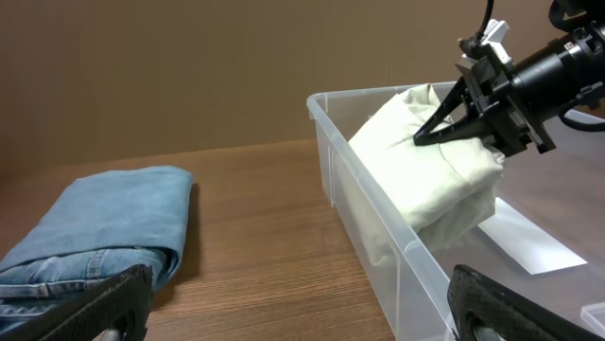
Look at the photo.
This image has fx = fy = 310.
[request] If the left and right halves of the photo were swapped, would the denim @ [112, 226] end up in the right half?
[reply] Yes
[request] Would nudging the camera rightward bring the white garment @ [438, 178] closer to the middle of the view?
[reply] Yes
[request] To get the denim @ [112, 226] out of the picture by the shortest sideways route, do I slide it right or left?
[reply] Left
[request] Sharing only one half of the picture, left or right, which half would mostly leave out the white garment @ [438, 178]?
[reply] Left
